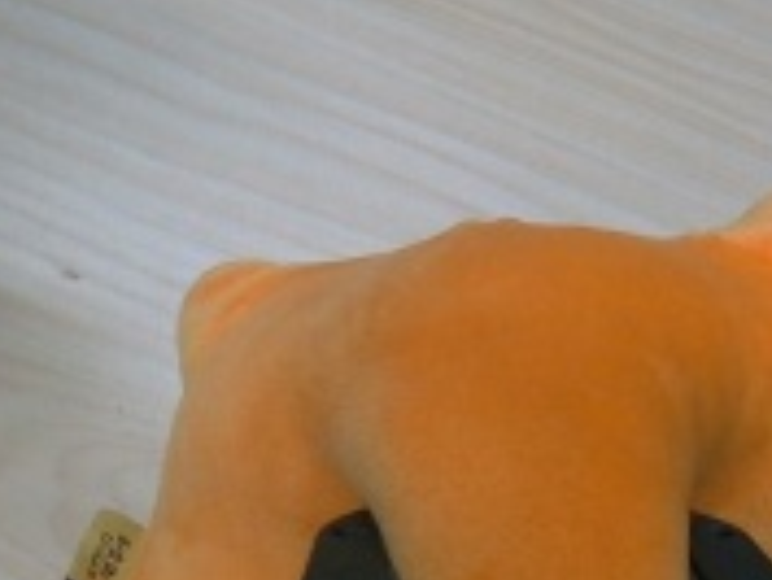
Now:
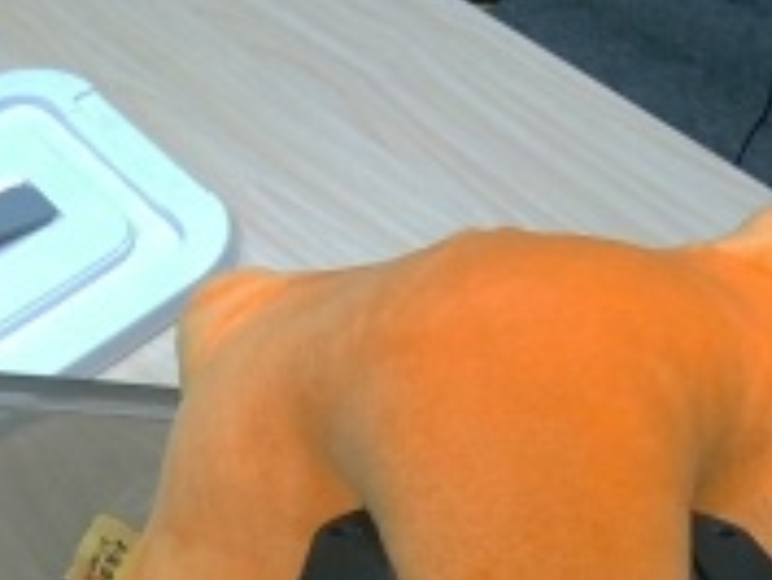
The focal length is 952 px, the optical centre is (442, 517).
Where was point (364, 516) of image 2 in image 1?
moved
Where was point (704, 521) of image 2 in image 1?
moved
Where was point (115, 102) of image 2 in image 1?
out of view
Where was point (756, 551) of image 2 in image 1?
on the gripper
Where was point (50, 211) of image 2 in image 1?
out of view
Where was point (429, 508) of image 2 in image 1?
moved
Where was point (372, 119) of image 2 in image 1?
out of view
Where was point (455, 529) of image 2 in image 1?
moved
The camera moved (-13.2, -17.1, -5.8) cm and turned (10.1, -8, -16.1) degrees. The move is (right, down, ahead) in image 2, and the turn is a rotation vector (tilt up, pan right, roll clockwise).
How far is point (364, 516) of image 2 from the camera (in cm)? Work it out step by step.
Match in image 1: it moved, so can't triangulate
Depth ≈ 9.7 cm
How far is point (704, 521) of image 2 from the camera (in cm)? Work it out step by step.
Match in image 1: it moved, so can't triangulate
Depth ≈ 9.9 cm
